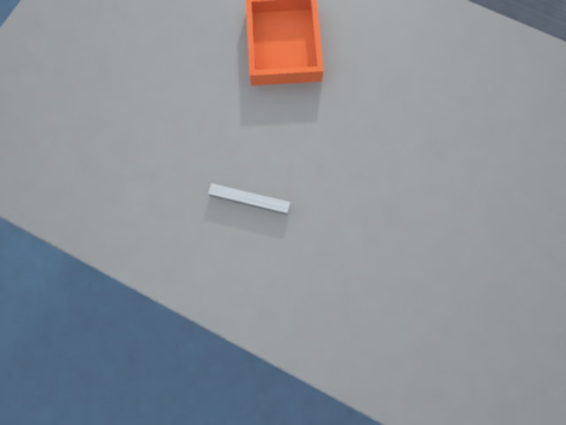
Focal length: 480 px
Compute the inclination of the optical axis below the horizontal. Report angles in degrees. 76
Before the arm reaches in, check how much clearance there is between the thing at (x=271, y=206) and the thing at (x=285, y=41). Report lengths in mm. 150
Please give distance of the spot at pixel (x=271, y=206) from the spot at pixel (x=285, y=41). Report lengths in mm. 241
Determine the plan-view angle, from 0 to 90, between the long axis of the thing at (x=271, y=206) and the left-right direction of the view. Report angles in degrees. 14
